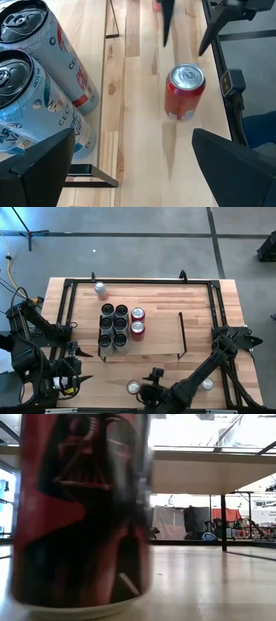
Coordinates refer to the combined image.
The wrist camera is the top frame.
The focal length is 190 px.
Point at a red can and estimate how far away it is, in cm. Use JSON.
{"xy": [183, 92], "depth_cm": 30.0}
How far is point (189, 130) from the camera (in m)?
0.394
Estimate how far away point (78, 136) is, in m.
0.213
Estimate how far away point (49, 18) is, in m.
0.165
